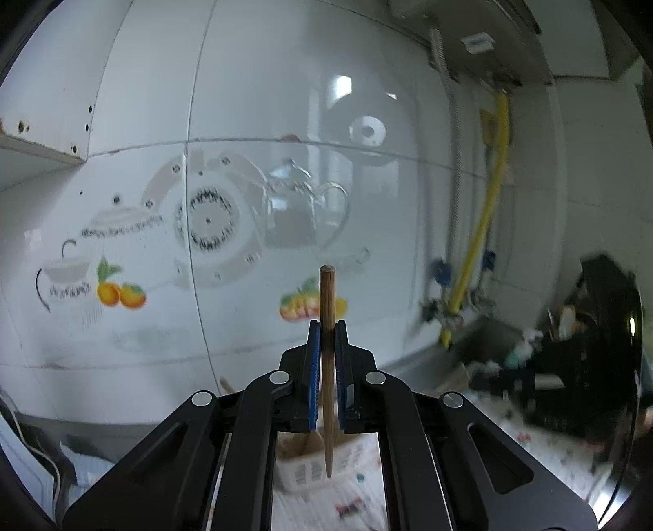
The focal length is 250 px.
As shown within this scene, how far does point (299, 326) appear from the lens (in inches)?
12.75

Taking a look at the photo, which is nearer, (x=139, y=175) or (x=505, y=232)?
(x=139, y=175)

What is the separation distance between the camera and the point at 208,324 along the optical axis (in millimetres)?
265

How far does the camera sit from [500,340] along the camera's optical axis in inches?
21.06

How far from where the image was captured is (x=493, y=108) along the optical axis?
43.9 cm

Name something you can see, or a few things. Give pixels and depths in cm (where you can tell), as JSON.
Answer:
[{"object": "blurred white utensil holder", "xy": [310, 470], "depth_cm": 23.6}, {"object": "wooden chopstick", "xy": [328, 294]}]

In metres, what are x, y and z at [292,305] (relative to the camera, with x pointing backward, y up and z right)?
(-0.312, -0.052, -0.046)

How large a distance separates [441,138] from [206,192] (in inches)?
15.05

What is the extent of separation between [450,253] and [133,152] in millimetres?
464

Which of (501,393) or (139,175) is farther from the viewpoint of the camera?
(139,175)

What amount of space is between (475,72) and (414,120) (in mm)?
283

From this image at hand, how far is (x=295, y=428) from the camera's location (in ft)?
0.218

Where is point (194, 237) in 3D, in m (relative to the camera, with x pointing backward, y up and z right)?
(-0.238, 0.028, -0.141)

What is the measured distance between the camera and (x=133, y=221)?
200 mm

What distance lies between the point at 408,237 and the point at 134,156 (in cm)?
38.5

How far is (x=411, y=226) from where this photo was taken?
37.9cm

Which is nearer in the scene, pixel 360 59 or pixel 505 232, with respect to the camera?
pixel 360 59

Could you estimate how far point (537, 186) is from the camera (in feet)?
1.349
